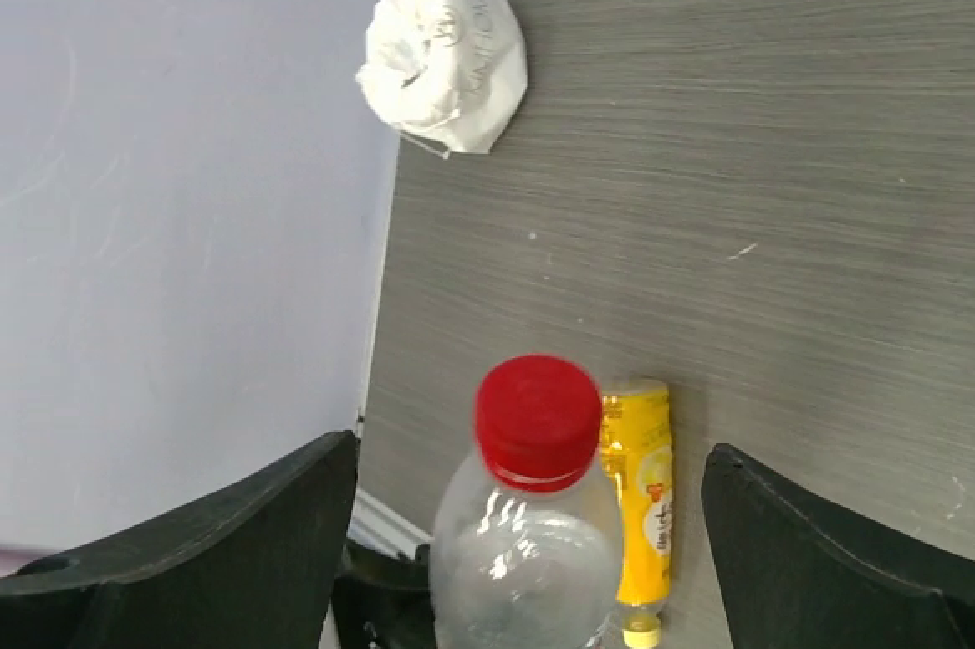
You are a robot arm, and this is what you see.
the red cap at x=537, y=402 lateral offset from the fingertips: 0.1 inches right
closer to fingertips, the yellow cap at x=641, y=631 vs the bottle at x=525, y=544: the bottle
the red cap at x=537, y=402 forward distance from tips along the gripper's pointing direction: 0.6 inches
